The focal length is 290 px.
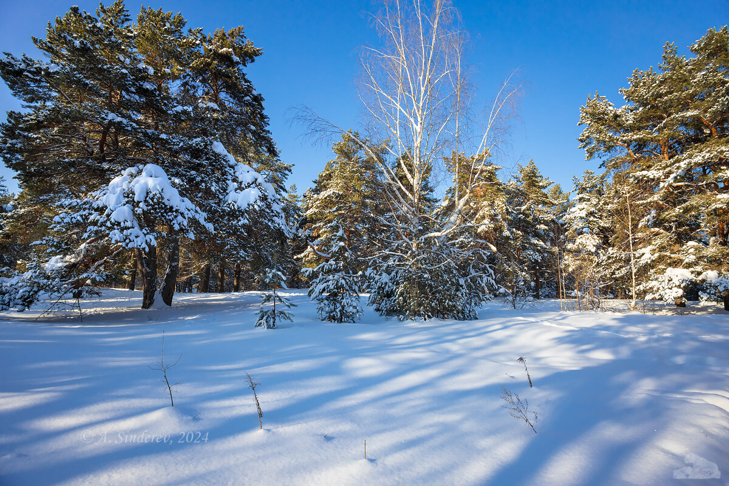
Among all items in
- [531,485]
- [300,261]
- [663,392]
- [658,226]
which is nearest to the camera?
[531,485]

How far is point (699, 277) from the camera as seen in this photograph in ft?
37.0

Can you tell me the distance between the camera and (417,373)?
3500mm

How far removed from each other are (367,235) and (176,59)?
33.1ft

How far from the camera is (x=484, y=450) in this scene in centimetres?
207

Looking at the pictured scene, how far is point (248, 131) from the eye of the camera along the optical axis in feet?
39.5

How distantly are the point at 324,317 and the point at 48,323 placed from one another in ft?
20.8

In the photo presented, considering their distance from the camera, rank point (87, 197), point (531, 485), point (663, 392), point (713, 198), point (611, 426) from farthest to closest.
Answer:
point (713, 198), point (87, 197), point (663, 392), point (611, 426), point (531, 485)

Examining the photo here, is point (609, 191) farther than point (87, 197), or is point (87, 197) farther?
point (609, 191)

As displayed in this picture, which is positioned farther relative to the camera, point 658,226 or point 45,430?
point 658,226

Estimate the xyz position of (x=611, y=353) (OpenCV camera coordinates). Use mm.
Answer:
(3932, 1765, 4617)

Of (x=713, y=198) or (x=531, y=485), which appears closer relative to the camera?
(x=531, y=485)

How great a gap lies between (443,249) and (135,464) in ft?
26.3

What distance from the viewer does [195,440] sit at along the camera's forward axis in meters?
2.06

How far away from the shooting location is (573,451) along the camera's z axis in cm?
206

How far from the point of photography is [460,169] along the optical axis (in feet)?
27.8

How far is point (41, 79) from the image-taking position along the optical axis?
27.4 ft

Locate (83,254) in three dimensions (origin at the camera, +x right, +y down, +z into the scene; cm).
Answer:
(-817, 33, 843)

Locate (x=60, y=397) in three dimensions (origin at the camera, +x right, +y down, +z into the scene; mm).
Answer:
(-2568, 1306, 2449)

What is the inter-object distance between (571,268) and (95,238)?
21.2 m

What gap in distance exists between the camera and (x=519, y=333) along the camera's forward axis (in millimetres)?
5730

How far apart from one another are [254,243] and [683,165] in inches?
696

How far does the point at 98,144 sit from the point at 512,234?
76.8 ft
